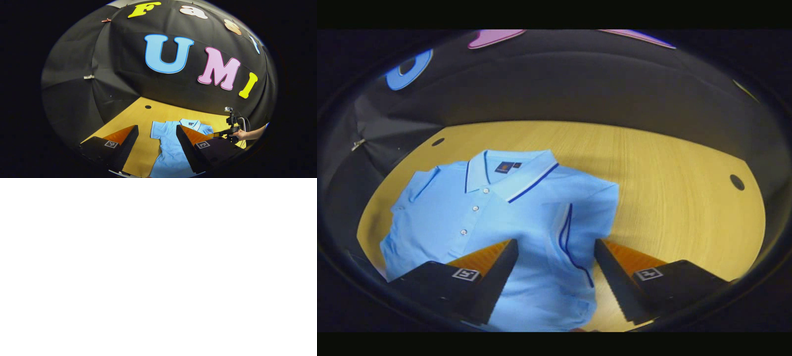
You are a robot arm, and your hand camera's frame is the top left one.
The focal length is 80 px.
How much extra depth does the table at pixel (138,116) have over the spot at pixel (172,43) (metres)? Number only. Answer: 0.095
Is the camera more than 0.35 meters away from the spot at pixel (149,100)? Answer: Yes
Is the separation between the shirt at pixel (170,148) and the camera under 0.5 meters? Answer: Yes
What distance is the spot at pixel (142,73) from the camera at (metres)? Number only. Answer: 0.595
Along the viewing direction, how far away is the spot at pixel (146,97) (metres)? Number only. Answer: 0.769
